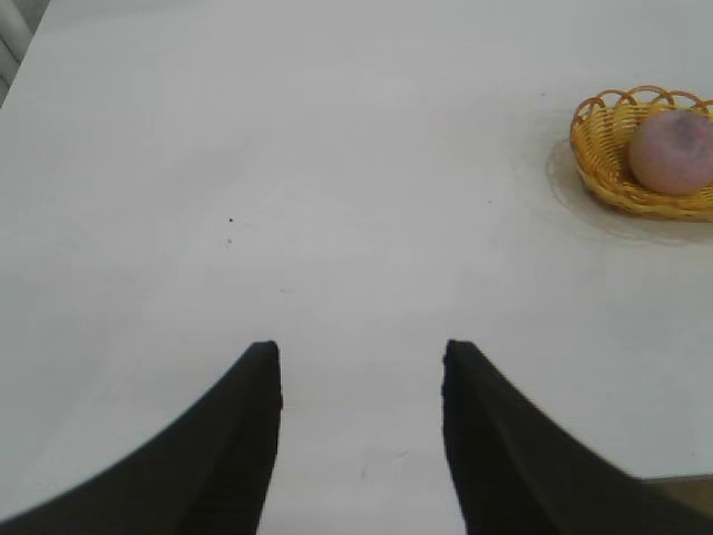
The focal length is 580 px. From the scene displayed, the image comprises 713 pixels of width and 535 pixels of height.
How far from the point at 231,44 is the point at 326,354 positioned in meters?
0.327

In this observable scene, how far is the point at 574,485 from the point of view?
0.071m

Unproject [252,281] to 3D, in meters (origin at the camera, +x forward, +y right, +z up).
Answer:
(0.378, -0.073, -0.019)

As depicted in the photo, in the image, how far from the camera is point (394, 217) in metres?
0.415

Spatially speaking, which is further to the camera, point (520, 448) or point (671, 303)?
point (671, 303)

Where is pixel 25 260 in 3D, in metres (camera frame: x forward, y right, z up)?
(0.382, -0.223, -0.005)

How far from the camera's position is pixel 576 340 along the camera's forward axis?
360 mm

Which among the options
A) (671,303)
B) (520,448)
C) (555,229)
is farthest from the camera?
(555,229)

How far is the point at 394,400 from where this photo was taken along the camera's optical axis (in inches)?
13.13

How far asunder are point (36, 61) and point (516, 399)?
21.72 inches

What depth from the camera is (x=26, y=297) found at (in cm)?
36.5

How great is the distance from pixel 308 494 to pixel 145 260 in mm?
187

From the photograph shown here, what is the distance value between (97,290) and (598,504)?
36.2cm

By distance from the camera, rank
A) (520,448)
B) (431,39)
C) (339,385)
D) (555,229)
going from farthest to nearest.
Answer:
(431,39) > (555,229) > (339,385) > (520,448)

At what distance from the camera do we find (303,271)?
384mm

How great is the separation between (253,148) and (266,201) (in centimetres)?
5.6

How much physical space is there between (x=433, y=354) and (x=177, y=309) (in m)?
0.163

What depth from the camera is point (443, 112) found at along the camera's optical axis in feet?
1.591

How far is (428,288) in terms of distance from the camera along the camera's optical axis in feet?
1.246

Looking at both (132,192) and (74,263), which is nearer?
(74,263)

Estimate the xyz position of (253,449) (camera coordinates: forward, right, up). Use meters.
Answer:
(0.096, -0.018, -0.033)

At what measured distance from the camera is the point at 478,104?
1.617ft

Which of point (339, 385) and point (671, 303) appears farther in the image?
point (671, 303)
